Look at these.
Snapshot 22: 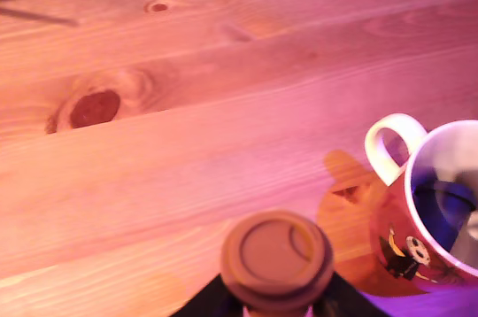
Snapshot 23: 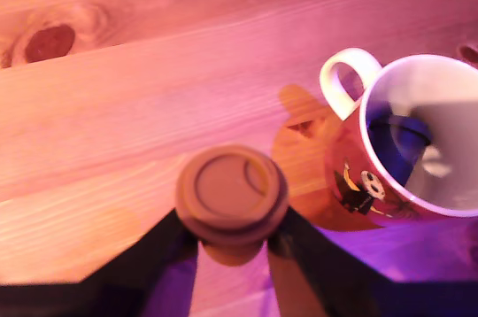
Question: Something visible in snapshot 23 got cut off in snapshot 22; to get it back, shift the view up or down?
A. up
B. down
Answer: B.

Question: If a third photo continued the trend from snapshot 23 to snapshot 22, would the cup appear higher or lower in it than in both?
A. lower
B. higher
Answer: A.

